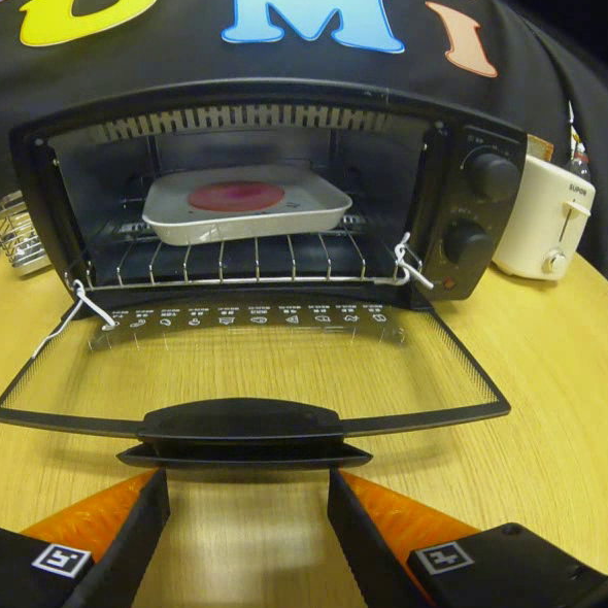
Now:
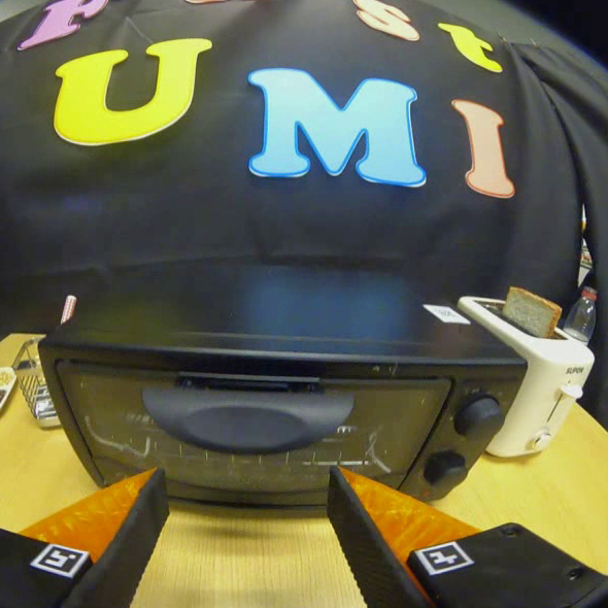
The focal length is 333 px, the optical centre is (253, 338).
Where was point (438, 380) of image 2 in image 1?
[436, 122]
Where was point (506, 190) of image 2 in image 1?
[489, 71]
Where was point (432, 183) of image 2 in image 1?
[411, 53]
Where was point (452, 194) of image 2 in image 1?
[434, 64]
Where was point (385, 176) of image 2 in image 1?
[363, 43]
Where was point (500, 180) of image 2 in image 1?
[481, 63]
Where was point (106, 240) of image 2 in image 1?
hidden
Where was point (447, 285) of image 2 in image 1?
hidden
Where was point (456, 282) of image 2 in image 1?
hidden
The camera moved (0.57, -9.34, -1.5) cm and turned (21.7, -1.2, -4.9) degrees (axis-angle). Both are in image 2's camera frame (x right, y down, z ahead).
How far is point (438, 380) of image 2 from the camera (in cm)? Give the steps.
Same point in image 1: (436, 122)
Lens distortion: too large to triangulate
Depth by eye: about 15.9 cm
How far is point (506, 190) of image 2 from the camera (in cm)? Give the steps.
Same point in image 1: (489, 71)
Lens distortion: too large to triangulate
Depth by eye: about 55.9 cm
